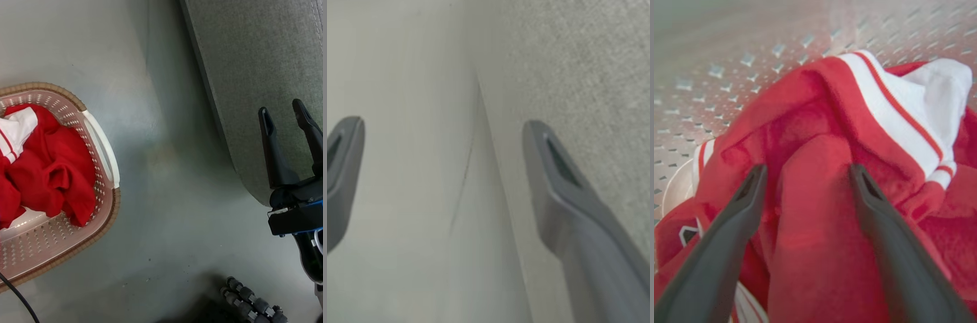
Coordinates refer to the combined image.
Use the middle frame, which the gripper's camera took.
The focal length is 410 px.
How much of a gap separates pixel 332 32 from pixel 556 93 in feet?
1.735

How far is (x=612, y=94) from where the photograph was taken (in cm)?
14.1

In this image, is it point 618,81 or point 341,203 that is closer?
point 341,203

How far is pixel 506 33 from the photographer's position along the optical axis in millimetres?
225

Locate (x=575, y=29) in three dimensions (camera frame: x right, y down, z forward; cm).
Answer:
(3.4, -5.3, 15.8)

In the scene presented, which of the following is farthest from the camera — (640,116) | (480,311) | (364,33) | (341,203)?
(364,33)

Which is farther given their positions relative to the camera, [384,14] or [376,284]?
[384,14]

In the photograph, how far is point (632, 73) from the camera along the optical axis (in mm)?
135

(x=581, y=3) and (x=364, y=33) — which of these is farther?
(x=364, y=33)

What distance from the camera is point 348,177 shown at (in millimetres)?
87

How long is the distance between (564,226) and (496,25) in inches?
7.52

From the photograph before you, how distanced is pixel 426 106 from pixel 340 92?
12.6cm

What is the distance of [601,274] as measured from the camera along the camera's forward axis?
0.070 meters

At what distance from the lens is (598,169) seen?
14.7cm

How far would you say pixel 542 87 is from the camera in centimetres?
18.3

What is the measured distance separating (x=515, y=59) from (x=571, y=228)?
15.2 cm

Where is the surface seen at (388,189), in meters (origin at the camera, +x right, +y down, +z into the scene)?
(-0.118, 0.032, 0.468)

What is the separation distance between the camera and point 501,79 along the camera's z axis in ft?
0.811

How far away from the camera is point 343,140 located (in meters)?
0.092

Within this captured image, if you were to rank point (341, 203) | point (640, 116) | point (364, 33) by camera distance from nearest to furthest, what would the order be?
point (341, 203) → point (640, 116) → point (364, 33)

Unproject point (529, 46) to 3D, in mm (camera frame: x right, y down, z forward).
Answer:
(20, -56, 194)

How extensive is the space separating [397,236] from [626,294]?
40.0cm

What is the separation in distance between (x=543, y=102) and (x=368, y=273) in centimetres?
31.9
